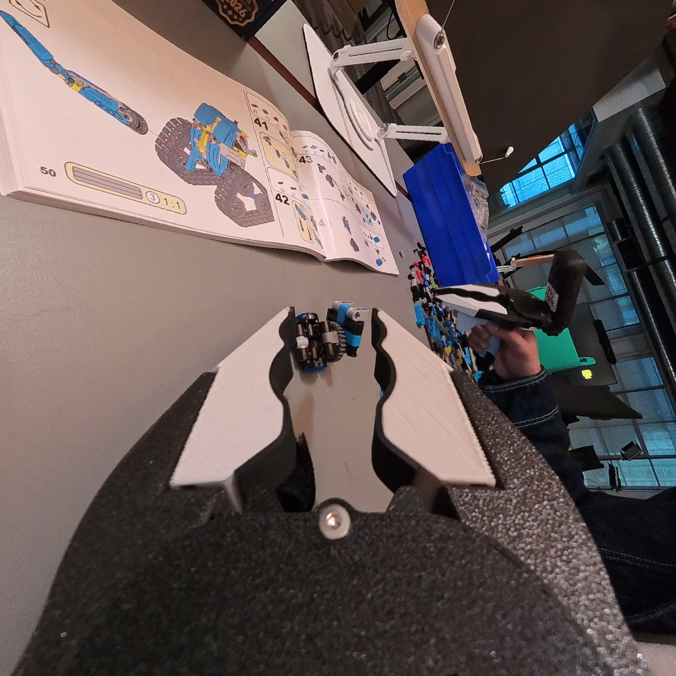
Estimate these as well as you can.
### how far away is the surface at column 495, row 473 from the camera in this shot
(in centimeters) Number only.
6.4

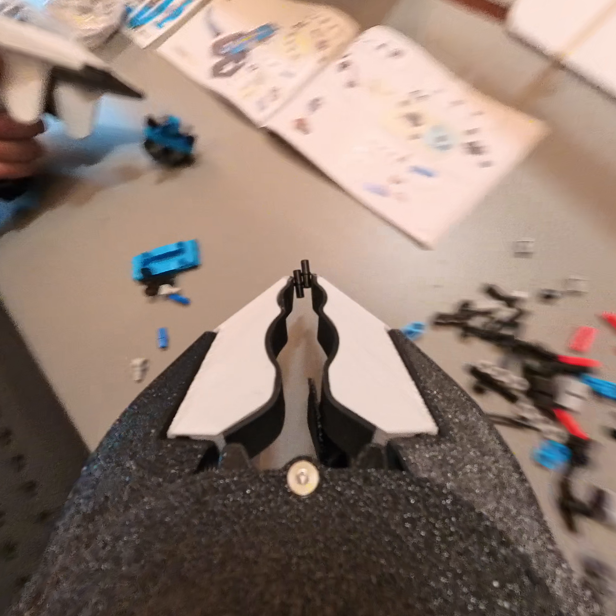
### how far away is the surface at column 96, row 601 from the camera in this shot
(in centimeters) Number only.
3.8

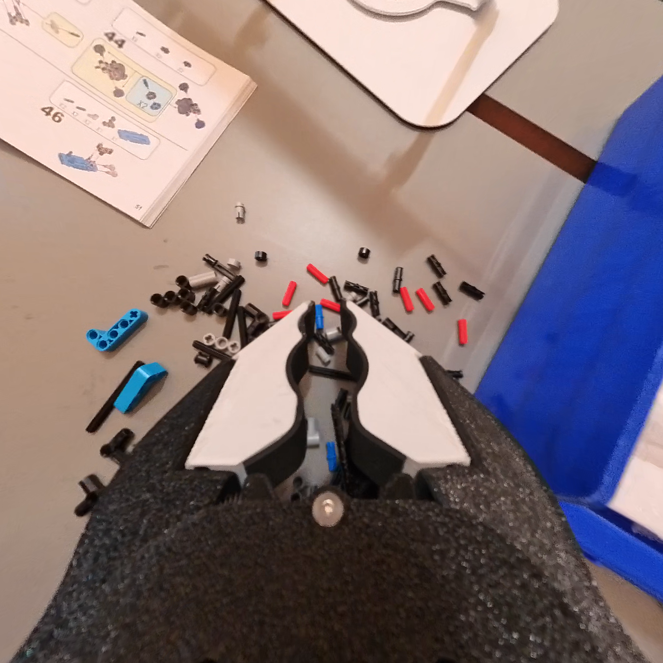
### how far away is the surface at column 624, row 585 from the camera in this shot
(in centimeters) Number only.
16.3

